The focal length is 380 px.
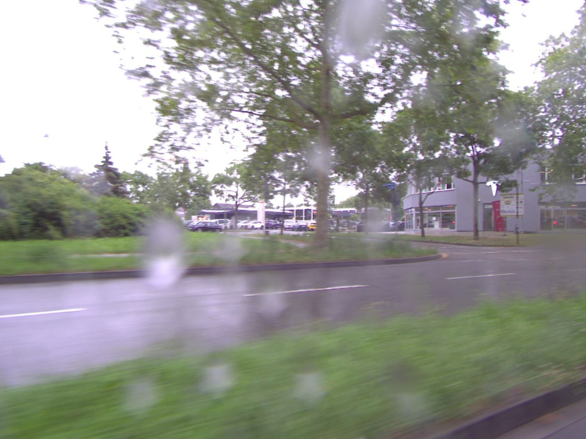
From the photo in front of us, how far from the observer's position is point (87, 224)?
915 inches

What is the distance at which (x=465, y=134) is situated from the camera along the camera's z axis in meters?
28.7

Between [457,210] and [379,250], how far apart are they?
1403 inches

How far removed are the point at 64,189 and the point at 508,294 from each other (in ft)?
83.6

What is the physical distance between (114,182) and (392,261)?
39.6 meters

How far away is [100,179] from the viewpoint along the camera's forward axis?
139 feet

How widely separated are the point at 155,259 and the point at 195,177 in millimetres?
44736

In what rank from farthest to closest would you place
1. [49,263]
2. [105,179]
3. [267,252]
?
[105,179] > [267,252] > [49,263]

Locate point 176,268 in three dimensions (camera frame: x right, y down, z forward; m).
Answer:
(-2.94, 1.20, 9.51)

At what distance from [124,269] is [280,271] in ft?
12.3

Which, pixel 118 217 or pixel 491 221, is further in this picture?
pixel 491 221

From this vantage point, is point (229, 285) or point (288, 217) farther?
point (288, 217)

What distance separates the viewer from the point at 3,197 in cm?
1965

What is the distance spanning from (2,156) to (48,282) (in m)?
32.8

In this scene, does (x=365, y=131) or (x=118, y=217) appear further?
(x=118, y=217)

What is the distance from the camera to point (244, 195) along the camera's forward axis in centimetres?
6167

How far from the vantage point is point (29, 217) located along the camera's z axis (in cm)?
1961

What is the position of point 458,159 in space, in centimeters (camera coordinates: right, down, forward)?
(1534, -538, 3686)

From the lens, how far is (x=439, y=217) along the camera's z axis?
48.5 meters

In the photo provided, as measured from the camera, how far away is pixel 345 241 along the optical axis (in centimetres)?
1415

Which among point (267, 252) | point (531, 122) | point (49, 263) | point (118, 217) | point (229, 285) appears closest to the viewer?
point (49, 263)

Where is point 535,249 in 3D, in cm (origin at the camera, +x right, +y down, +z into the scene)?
(1094, 131, 1821)

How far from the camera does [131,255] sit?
943 cm
